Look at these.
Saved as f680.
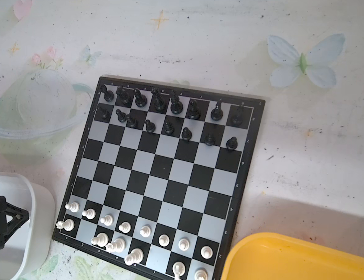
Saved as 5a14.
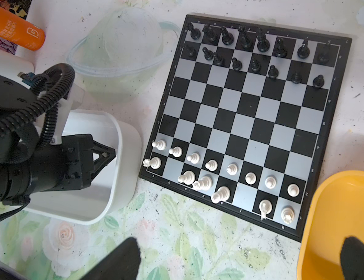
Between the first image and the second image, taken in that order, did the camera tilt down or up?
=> down
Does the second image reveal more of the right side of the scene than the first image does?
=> no
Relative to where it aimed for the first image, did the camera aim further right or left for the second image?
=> left
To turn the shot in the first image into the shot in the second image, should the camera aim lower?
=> yes
